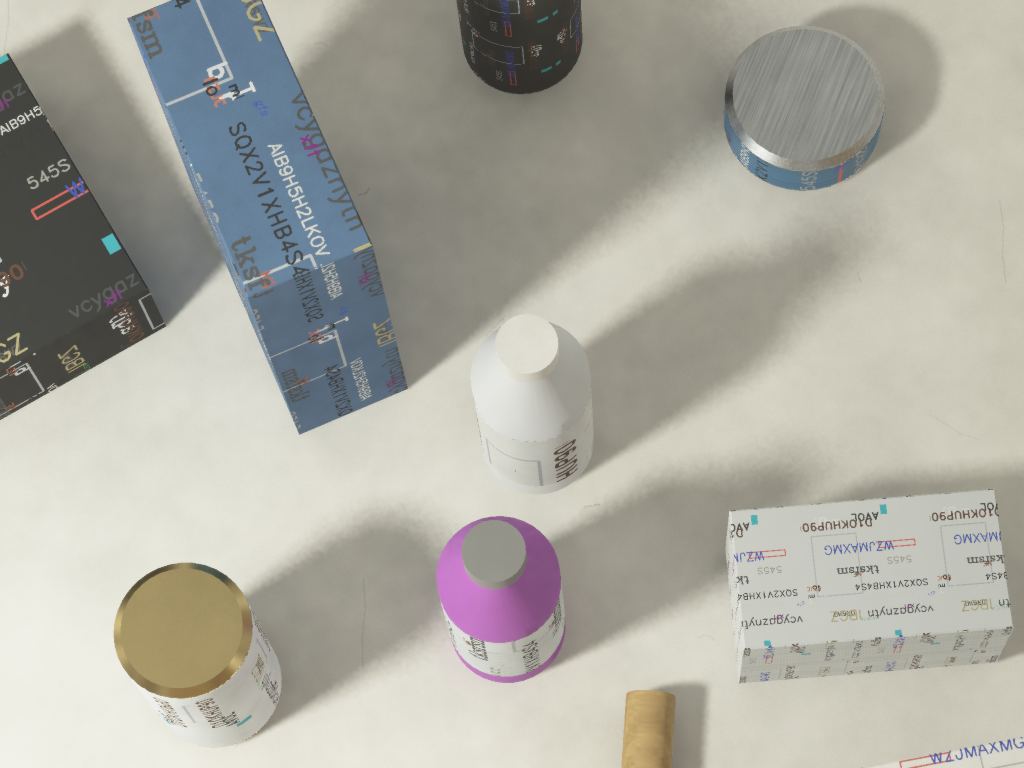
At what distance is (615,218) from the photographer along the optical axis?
4.931 ft

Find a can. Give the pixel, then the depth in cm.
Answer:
(198, 654), 130.9 cm

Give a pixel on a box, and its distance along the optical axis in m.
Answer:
(867, 585), 1.355 m

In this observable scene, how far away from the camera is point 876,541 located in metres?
1.362

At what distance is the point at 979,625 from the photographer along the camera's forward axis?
4.416 ft

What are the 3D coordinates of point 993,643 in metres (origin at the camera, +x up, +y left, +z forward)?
(-0.128, -0.237, 1.374)

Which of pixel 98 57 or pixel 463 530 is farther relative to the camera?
pixel 98 57

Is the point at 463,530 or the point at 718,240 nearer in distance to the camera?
the point at 463,530

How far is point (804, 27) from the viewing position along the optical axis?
4.915 ft

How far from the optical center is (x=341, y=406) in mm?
1458

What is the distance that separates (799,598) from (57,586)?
388 mm

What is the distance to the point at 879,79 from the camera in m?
1.487

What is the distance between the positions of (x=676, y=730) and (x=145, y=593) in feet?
0.928

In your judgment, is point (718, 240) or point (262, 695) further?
point (718, 240)

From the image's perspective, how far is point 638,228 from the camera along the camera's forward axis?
1.500 m

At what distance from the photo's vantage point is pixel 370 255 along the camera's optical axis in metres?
1.292

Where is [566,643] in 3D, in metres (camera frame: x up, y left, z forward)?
(-0.133, -0.028, 1.428)

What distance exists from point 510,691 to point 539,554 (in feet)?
0.404

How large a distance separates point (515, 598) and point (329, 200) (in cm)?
20.6
